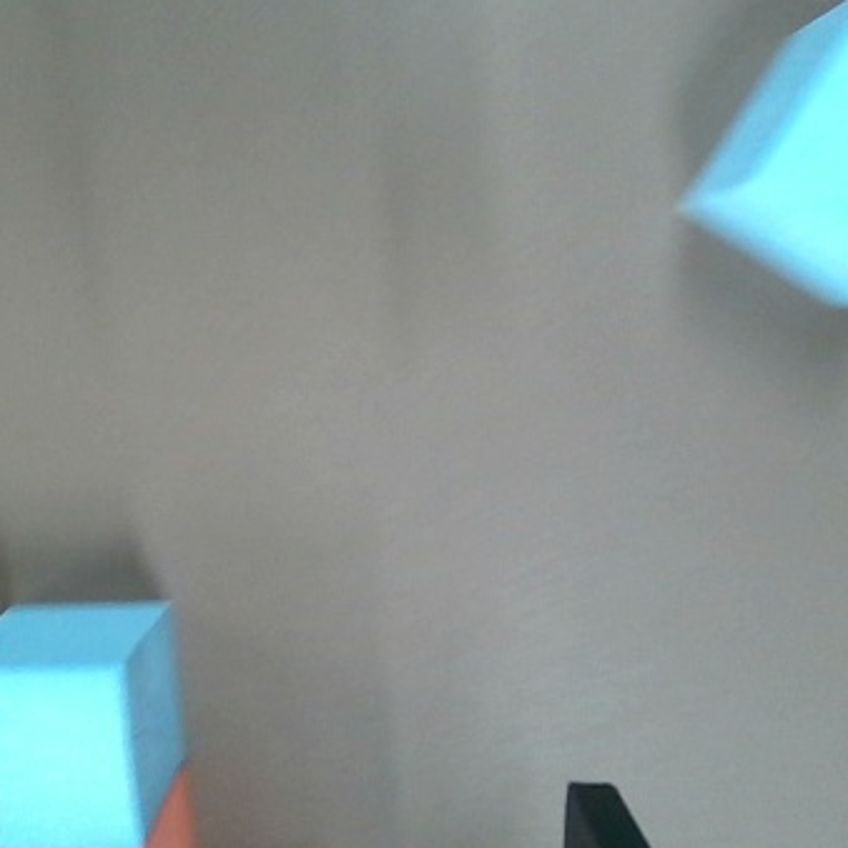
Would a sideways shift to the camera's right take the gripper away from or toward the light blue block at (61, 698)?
Away from.
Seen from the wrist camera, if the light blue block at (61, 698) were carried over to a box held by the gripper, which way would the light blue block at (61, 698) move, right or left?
Right.
